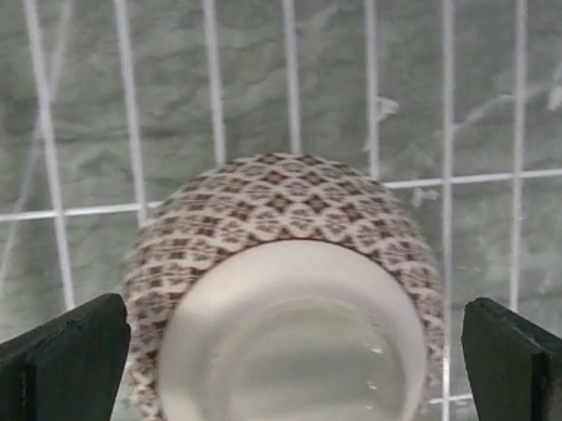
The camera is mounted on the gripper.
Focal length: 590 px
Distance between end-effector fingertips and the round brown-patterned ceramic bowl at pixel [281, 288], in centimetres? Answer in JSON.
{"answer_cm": 1.0}
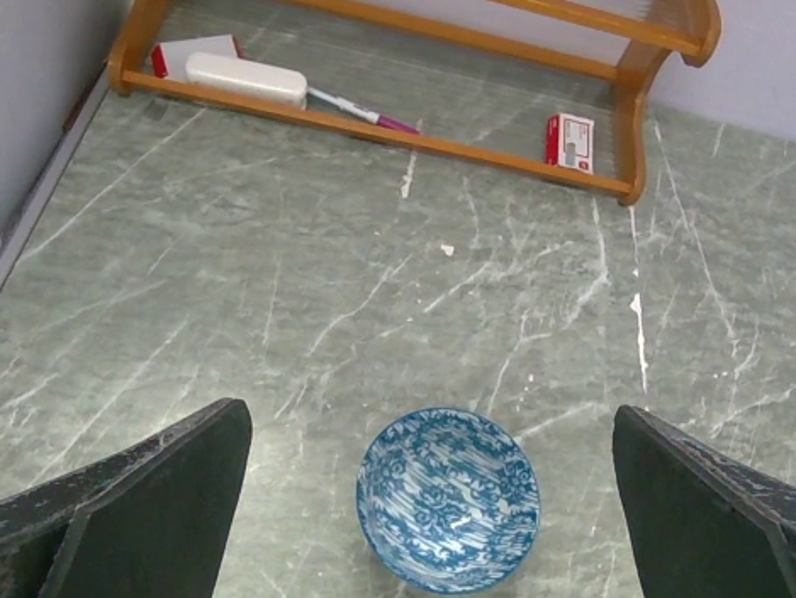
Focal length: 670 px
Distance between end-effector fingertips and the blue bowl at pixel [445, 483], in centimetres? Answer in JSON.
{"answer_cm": 32.9}
